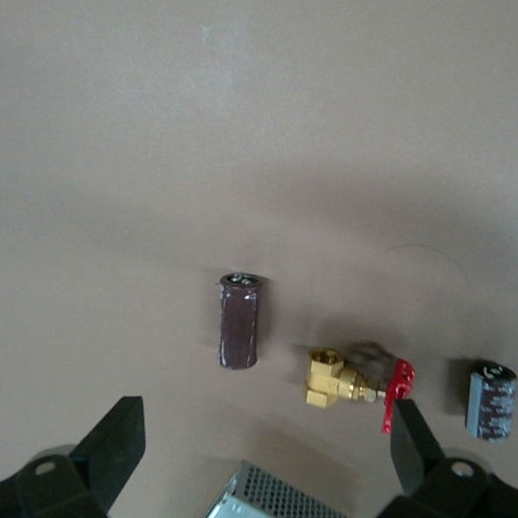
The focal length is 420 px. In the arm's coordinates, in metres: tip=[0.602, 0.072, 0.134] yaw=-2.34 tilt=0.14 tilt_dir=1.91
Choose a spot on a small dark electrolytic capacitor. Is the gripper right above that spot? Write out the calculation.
Small dark electrolytic capacitor: pixel (241, 289)
Spot straight below the gripper: (292, 306)
Error right in the picture ≈ -0.031 m
Error up in the picture ≈ 0.021 m
Picture right, in the arm's axes = (cos(yaw), sin(yaw)) = (cos(-2.34), sin(-2.34)) = (-0.696, -0.718)
Picture up, in the arm's axes = (-sin(yaw), cos(yaw)) = (0.718, -0.696)
Move = error right × picture right + error up × picture up = -0.031 × (-0.696, -0.718) + 0.021 × (0.718, -0.696) = (0.037, 0.008) m
New position = tip + move = (0.602, 0.072) + (0.037, 0.008) = (0.639, 0.080) m
Distance to move = √(0.037² + 0.008²) = 0.038 m
Lined up (within 0.02 m)? 0.038 ≥ 0.02, so no
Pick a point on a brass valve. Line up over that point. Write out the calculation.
Brass valve: pixel (332, 381)
Spot straight below the gripper: (292, 306)
Error right in the picture ≈ 0.029 m
Error up in the picture ≈ -0.047 m
Picture right, in the arm's axes = (cos(yaw), sin(yaw)) = (cos(-2.34), sin(-2.34)) = (-0.696, -0.718)
Picture up, in the arm's axes = (-sin(yaw), cos(yaw)) = (0.718, -0.696)
Move = error right × picture right + error up × picture up = 0.029 × (-0.696, -0.718) + (-0.047) × (0.718, -0.696) = (-0.054, 0.012) m
New position = tip + move = (0.602, 0.072) + (-0.054, 0.012) = (0.548, 0.084) m
Distance to move = √((-0.054)² + 0.012²) = 0.055 m
Lined up before the move (within 0.02 m)? 0.055 ≥ 0.02, so no
